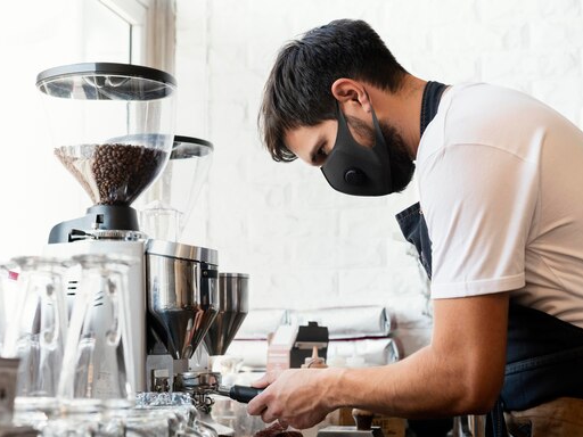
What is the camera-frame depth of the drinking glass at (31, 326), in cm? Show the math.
Opposite edges: (43, 256), (29, 397)
Physical size across the line of sight ≈ 16.1 cm
Size in the image = √((43 − 29)² + (397 − 256)²) = 142 px
Focal length ≈ 900 px
Depth = focal length × physical size / size in the image = 900 × 16.1 / 142 = 102.0 cm
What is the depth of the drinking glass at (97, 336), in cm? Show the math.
Opposite edges: (97, 254), (94, 399)
Physical size across the line of sight ≈ 16.7 cm
Size in the image = √((97 − 94)² + (399 − 254)²) = 145 px
Depth = focal length × physical size / size in the image = 900 × 16.7 / 145 = 103.7 cm
